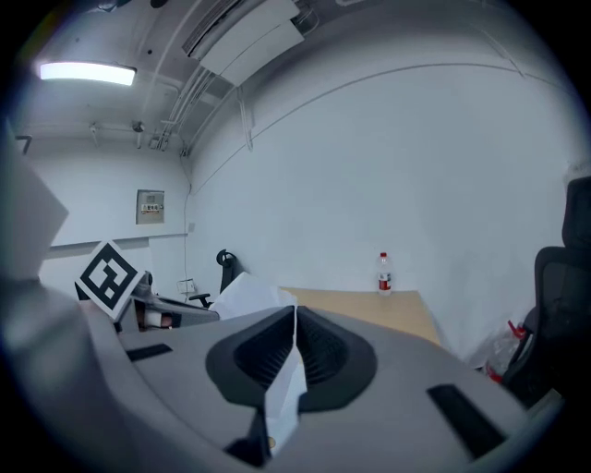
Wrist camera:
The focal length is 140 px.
[request] From where this photo was taken, how far away is the plastic bottle @ (385,272) in centimeters? Digits only.
[reply] 63.9
[request] Depth estimate for the spot at (319,267), please. (in centimeters) Digits only.
[reply] 90.3
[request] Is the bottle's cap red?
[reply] Yes, the bottle has a red cap.
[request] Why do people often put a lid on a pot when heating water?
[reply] A lid keeps the heat in, so the water boils faster.
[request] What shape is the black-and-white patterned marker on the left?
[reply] The marker is square, tilted so it looks like a diamond.
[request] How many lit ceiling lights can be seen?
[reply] Just one
